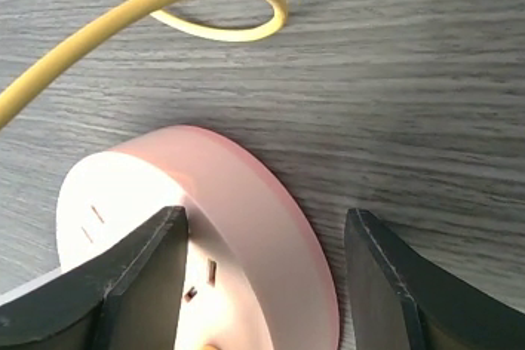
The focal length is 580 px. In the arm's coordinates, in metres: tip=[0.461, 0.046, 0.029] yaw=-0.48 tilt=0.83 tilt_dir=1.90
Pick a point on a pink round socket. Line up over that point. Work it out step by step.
Pink round socket: at (260, 297)
Going straight down, the gripper lands at: (265, 217)
Offset right in the image ≈ 0.007 m
Offset up in the image ≈ -0.014 m
Image right, in the arm's axes = (cos(yaw), sin(yaw)) = (cos(-0.48), sin(-0.48)) = (0.887, -0.462)
Image up, in the arm's axes = (-sin(yaw), cos(yaw)) = (0.462, 0.887)
Move = offset right · image right + offset up · image up = 0.007 · (0.887, -0.462) + (-0.014) · (0.462, 0.887) = (0.000, -0.016) m
New position = tip + move = (0.461, 0.046) + (0.000, -0.016) = (0.461, 0.030) m
Distance to move = √(0.000² + (-0.016)²) = 0.016 m
Lined up before moving (within 0.02 m)? 0.016 < 0.02, so yes
